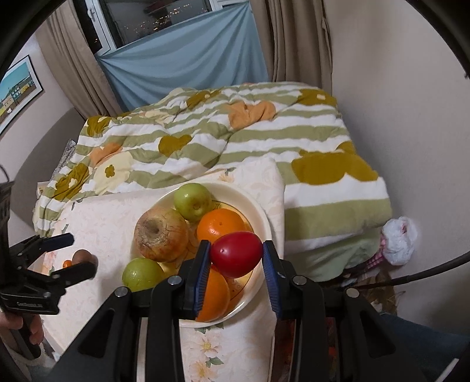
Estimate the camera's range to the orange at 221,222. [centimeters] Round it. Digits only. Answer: 20
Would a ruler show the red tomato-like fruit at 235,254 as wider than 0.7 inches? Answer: Yes
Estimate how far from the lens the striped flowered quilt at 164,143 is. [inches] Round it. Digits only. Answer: 27
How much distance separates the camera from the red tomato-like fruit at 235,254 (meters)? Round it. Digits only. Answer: 0.11
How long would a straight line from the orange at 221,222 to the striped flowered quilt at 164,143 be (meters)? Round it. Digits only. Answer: 0.62
